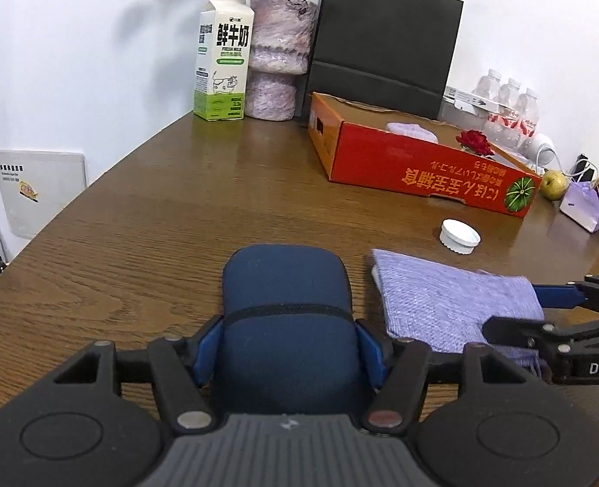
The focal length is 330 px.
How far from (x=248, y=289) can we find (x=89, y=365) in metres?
0.080

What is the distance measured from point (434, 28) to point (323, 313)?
1.888 feet

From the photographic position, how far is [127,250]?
20.6 cm

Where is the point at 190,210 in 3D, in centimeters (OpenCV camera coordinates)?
(-9.2, -2.8, 26.4)

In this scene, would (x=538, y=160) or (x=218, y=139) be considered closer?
(x=218, y=139)

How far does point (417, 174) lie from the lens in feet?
1.181

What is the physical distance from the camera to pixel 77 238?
0.206m

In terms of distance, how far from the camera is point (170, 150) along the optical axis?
1.230 ft

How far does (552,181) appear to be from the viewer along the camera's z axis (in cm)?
54.4

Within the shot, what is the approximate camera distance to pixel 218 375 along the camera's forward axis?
4.64 inches

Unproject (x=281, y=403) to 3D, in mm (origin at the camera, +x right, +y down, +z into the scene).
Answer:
(-6, 57, 106)

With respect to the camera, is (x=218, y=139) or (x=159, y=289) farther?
(x=218, y=139)

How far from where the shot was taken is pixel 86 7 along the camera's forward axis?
1.617 feet

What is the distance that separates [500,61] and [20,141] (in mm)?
1306

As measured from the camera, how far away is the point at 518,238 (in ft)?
1.130

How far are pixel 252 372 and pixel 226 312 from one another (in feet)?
0.111

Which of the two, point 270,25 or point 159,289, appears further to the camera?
point 270,25

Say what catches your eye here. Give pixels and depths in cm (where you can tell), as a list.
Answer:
- red cardboard box [402, 164]: 35.0 cm
- dark blue case [284, 295]: 14.0 cm
- white lid [459, 236]: 27.5 cm
- wooden table [153, 225]: 23.8 cm
- flat purple mesh pouch [445, 299]
- milk carton [223, 59]: 46.1 cm
